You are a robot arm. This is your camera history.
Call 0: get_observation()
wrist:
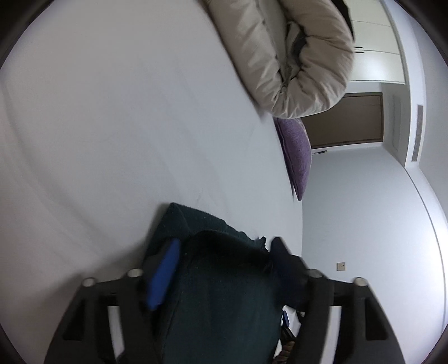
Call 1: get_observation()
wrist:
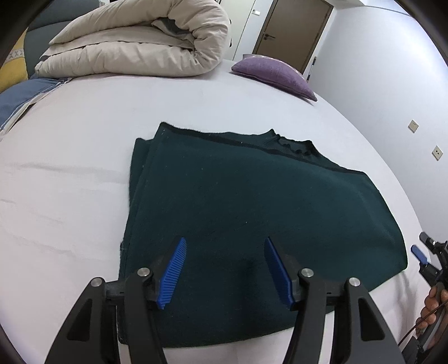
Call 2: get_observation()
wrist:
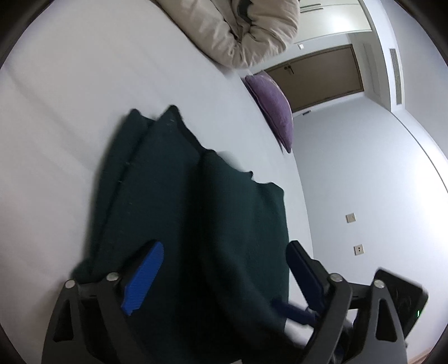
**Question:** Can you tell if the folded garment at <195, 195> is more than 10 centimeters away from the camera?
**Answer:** Yes.

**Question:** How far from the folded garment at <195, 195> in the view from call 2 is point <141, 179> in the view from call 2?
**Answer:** Going straight from point <141, 179> in the view from call 2 to the folded garment at <195, 195> in the view from call 2 covers 5.4 centimeters.

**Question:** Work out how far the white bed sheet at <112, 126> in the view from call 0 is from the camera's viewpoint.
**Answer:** Seen from the camera, the white bed sheet at <112, 126> in the view from call 0 lies at a depth of 9.5 centimeters.

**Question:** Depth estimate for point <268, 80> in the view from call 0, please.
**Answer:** The depth at point <268, 80> in the view from call 0 is 32.9 centimeters.

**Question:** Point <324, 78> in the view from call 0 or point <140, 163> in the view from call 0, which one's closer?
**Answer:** Comparing how far point <140, 163> in the view from call 0 and point <324, 78> in the view from call 0 are from the camera, the nearer is point <140, 163> in the view from call 0.

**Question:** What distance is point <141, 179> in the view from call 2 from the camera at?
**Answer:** The distance from the camera to point <141, 179> in the view from call 2 is 11.9 centimeters.

